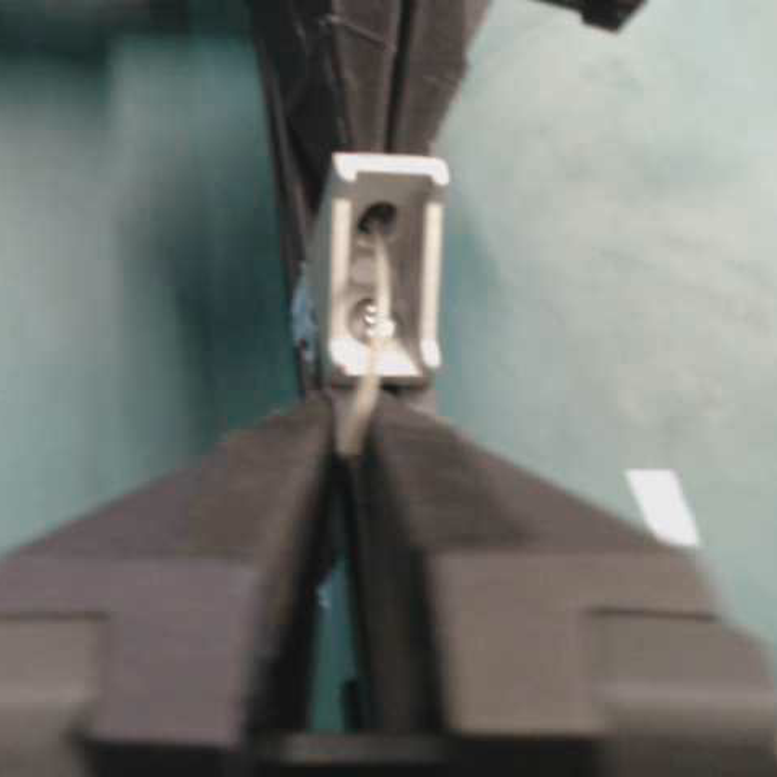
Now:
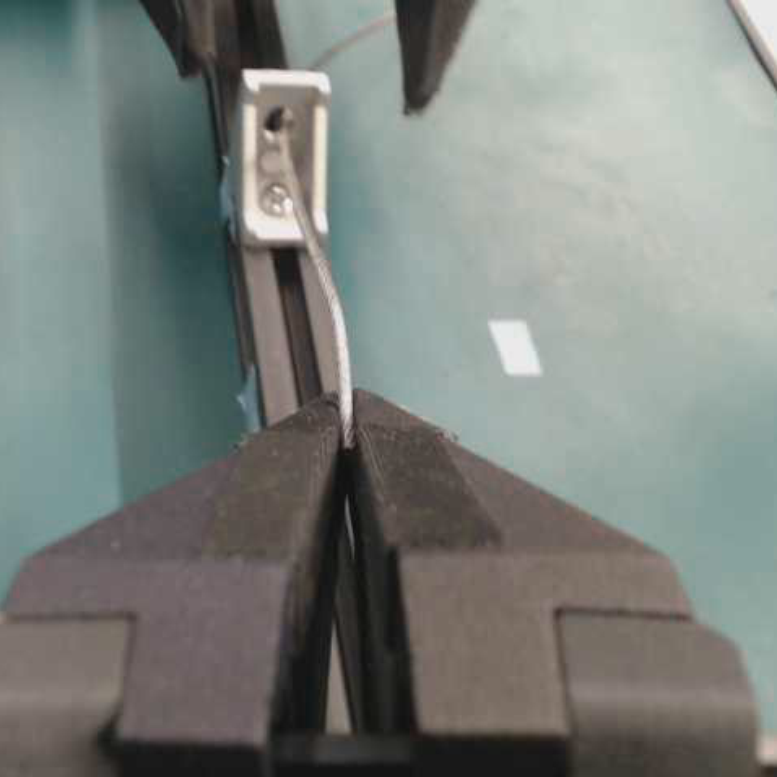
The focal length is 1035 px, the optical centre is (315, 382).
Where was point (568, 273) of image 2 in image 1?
[718, 406]
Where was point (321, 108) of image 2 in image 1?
[435, 204]
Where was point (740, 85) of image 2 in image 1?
out of view
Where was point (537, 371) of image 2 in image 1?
[693, 537]
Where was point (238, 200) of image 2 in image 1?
[321, 320]
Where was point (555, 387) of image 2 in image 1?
[714, 560]
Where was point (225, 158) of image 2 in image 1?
[302, 263]
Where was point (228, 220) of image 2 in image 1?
[303, 343]
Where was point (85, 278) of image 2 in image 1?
[117, 406]
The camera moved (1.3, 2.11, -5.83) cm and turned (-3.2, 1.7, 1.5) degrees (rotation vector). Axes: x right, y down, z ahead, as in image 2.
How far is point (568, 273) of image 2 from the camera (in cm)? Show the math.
Match in image 1: (718, 406)
Lens distortion: small
Without the rotation = (718, 406) rotated by (3.2, -1.7, -1.5) degrees = (683, 338)
Disparity in x = 683 - 568 = 115 px
Pixels from centre = 683 - 315 = 368 px
Depth = (focal length × move right - pixels from centre × move ahead) / disparity = (1035 × 1.3 - 368 × (-5.83)) / 115 = (1345.5 - (-2145.44)) / 115 = 3490.94 / 115 = 30.4 cm
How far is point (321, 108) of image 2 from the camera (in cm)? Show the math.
Match in image 1: (435, 204)
Lens distortion: small
Without the rotation = (435, 204) rotated by (3.2, -1.7, -1.5) degrees = (400, 142)
Disparity in x = 400 - 321 = 79 px
Pixels from centre = 400 - 315 = 85 px
Depth = (focal length × move right - pixels from centre × move ahead) / disparity = (1035 × 1.3 - 85 × (-5.83)) / 79 = (1345.5 - (-495.55)) / 79 = 1841.05 / 79 = 23.3 cm
